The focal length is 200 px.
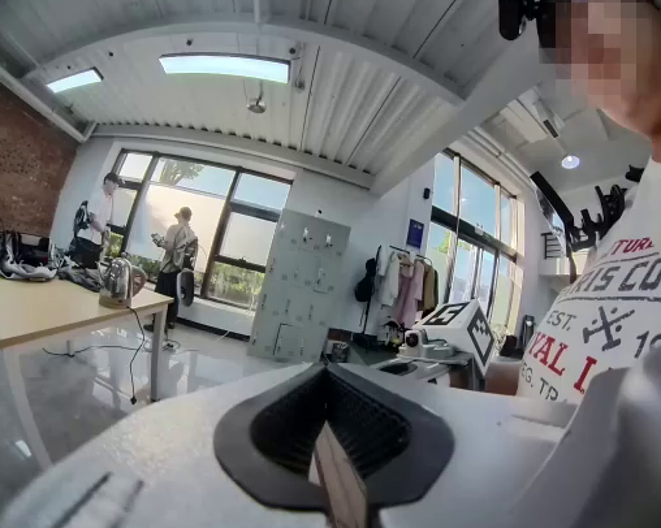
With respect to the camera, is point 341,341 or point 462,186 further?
point 462,186

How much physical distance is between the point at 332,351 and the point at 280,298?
111.6 centimetres

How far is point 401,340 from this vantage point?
257.5cm

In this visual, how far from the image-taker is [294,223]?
233.4 centimetres

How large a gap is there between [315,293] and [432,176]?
10.243 ft

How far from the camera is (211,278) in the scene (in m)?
2.749

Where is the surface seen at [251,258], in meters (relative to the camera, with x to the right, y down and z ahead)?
(-1.220, -0.095, 2.904)

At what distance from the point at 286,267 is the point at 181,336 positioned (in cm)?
161.6

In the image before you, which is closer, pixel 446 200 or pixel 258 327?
pixel 258 327

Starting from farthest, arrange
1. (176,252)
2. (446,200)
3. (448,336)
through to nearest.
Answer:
(446,200)
(176,252)
(448,336)

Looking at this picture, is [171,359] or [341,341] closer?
[171,359]

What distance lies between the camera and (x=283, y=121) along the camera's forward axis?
211.9cm

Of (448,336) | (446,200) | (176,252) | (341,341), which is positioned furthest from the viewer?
(446,200)

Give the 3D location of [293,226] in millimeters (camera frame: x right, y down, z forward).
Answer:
(-447, -453, 2327)

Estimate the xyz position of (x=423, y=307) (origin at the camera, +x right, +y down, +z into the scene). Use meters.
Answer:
(1.321, 0.612, 2.612)

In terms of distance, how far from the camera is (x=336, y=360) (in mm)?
2542

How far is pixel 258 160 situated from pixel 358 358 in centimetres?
312.5

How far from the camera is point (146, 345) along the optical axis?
58.27 inches

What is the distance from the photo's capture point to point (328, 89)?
1547 mm

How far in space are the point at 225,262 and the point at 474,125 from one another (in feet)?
11.216

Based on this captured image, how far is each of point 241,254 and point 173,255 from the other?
108.6 centimetres

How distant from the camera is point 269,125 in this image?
222.4cm

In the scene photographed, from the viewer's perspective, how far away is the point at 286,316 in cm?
225.4
